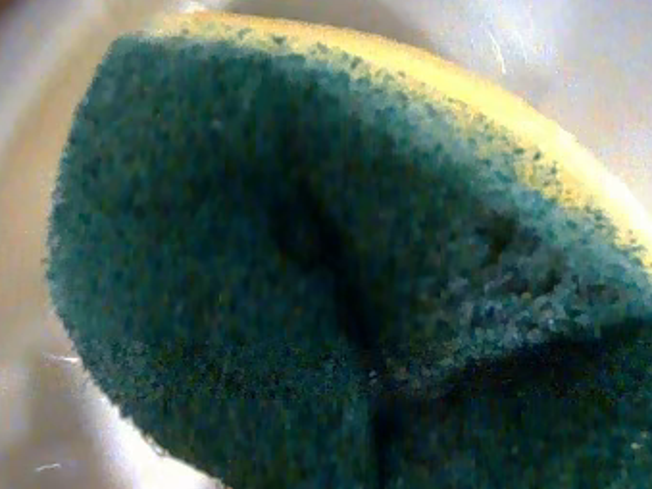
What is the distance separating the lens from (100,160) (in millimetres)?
77

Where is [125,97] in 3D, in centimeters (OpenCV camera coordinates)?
(-2.4, -1.8, 7.5)

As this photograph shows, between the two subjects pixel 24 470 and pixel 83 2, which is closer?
pixel 83 2

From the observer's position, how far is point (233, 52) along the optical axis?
0.071m

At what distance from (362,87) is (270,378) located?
37 millimetres

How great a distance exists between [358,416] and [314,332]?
1.2cm

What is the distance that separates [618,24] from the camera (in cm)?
8.9

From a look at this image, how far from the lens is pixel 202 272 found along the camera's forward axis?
7.7 cm

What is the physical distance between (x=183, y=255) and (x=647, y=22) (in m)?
0.075

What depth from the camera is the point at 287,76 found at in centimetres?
7.1

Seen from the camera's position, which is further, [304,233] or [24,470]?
[24,470]

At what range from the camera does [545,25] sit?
8.7 cm

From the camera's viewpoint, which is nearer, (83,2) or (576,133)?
(83,2)

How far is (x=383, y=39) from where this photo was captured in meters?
0.083

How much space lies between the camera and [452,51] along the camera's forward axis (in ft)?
0.280

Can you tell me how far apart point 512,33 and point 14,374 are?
86mm

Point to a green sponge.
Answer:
(387,299)

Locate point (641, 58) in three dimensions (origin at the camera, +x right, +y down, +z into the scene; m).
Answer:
(0.048, -0.028, 0.092)
